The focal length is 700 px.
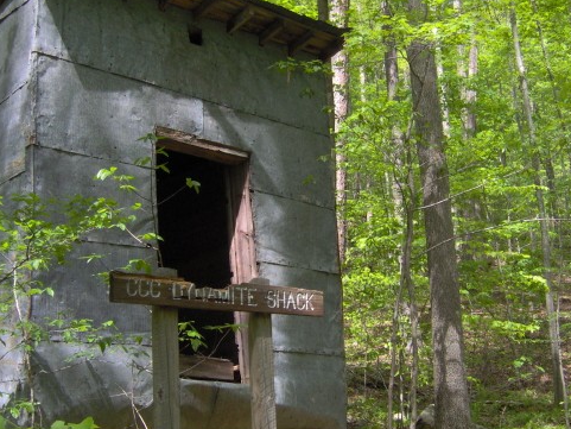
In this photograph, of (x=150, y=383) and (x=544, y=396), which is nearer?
(x=150, y=383)

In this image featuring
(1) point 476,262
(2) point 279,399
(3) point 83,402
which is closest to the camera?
(3) point 83,402

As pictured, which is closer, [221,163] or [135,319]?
[135,319]

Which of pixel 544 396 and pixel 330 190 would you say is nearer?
pixel 330 190

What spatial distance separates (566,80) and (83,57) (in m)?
10.1

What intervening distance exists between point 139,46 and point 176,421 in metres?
4.44

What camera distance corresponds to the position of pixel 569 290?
21621 millimetres

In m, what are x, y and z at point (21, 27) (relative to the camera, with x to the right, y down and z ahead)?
(-2.61, -1.85, 6.84)

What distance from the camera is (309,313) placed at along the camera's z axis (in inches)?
198

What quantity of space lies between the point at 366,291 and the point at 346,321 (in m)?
1.22

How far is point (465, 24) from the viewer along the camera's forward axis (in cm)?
820

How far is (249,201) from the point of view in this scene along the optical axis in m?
7.88

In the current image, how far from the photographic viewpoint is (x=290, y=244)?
817 centimetres

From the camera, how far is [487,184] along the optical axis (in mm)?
8970

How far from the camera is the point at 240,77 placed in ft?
26.9

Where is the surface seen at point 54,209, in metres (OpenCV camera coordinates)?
(-2.09, -0.04, 6.24)

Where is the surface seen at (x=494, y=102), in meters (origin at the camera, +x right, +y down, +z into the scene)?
(4.81, -2.57, 16.34)

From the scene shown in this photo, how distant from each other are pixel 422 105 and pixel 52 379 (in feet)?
19.5

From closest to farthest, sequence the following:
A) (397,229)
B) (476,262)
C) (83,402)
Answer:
1. (83,402)
2. (397,229)
3. (476,262)

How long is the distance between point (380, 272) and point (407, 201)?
9.05 ft

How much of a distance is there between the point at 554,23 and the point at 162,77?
1066 cm

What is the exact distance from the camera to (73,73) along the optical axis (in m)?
6.76

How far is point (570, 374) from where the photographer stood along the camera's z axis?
15.5 m
